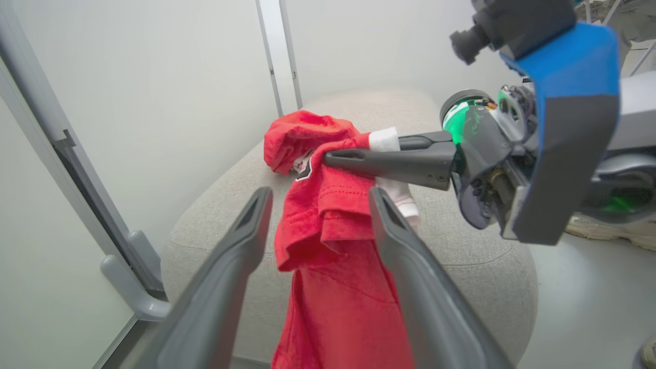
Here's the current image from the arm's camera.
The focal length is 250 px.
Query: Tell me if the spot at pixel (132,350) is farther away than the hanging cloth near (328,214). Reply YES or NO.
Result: YES
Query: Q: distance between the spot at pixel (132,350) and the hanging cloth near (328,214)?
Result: roughly 74.3 centimetres
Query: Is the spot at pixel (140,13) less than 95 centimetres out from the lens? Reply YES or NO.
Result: YES
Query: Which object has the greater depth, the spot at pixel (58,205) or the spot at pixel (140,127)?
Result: the spot at pixel (140,127)
